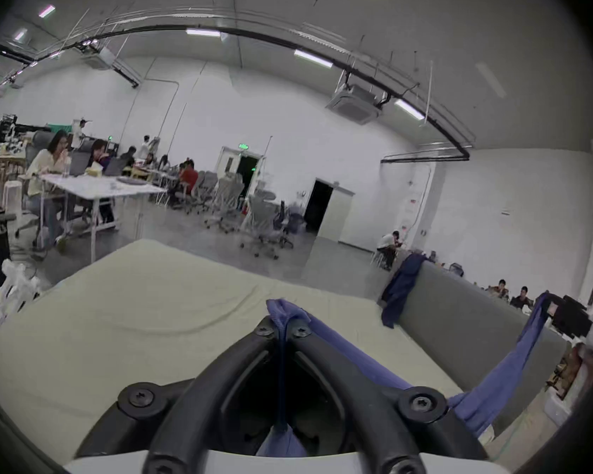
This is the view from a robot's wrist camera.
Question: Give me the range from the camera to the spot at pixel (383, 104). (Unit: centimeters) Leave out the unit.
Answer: 316.6

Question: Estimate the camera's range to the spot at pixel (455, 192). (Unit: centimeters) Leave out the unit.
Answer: 611.1

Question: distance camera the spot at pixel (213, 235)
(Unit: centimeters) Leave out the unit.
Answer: 354.7

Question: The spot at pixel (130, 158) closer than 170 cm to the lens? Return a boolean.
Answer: false

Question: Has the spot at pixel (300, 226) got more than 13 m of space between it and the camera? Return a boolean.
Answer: false

